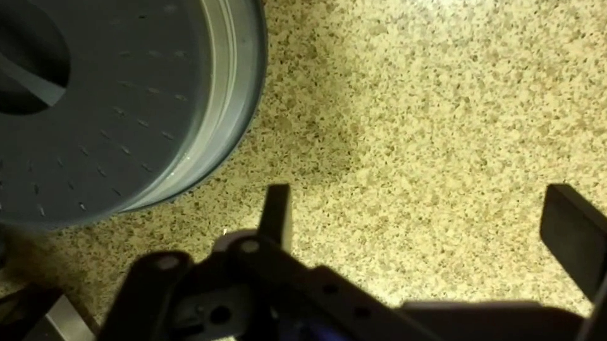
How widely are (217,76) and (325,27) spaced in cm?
9.5

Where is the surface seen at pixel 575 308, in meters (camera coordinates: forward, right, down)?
(0.411, 0.248, 0.126)

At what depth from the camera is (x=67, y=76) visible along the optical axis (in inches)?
10.43

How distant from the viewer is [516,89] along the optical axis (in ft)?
1.13

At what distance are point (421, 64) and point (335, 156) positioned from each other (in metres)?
0.10

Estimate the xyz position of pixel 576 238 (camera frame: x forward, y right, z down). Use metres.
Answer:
(0.134, 0.081, 0.020)

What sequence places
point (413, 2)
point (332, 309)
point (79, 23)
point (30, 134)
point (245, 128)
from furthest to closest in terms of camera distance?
point (245, 128) → point (413, 2) → point (30, 134) → point (79, 23) → point (332, 309)

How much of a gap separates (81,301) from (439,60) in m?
0.36

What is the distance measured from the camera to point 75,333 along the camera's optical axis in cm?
38.0

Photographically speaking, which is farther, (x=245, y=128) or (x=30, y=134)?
(x=245, y=128)

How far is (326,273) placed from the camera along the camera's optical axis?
3.84 inches

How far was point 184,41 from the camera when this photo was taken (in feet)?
0.84

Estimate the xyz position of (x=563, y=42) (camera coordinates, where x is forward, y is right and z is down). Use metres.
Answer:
(0.331, 0.194, -0.095)

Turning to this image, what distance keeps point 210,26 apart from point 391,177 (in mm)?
184

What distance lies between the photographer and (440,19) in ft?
1.07

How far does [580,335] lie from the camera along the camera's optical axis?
0.247 feet

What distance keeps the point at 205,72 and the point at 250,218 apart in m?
0.15

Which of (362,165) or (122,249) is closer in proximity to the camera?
(362,165)

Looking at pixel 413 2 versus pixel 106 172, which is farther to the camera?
pixel 413 2

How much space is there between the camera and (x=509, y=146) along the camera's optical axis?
35.9 centimetres

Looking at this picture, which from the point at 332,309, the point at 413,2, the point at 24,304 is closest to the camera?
the point at 332,309

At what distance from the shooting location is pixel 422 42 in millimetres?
333

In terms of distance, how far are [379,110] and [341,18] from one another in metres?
0.07
